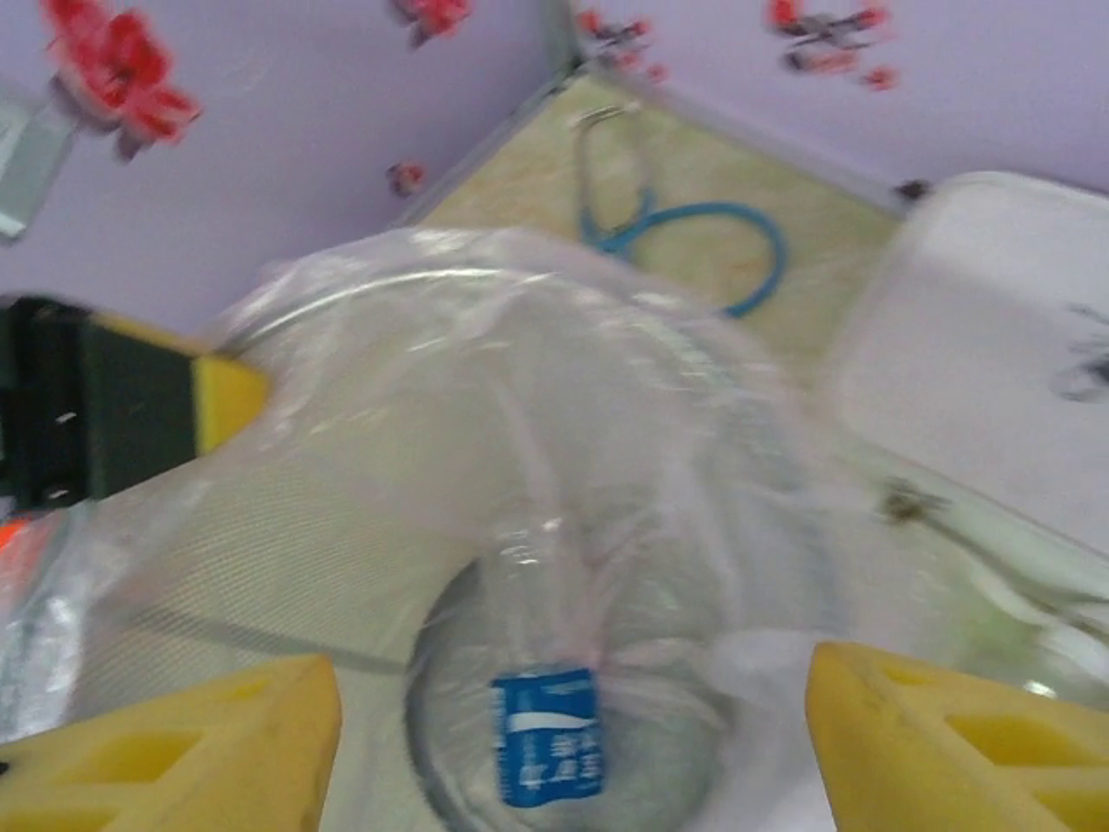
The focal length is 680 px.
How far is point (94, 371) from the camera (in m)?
0.213
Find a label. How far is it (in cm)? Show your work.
Pixel: (544, 715)
Edge pixels: (497, 744), (600, 733)
Size in pixels = √((600 − 497)² + (744 − 733)²) = 104 px
Actual size ≈ 6.0 cm
Depth = focal length × actual size / size in pixels = 680 × 6.0 / 104 = 39.2 cm
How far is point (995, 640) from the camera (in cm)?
39.9
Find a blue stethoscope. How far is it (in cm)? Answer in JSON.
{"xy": [617, 241], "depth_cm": 58.8}
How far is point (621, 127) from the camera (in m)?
0.658
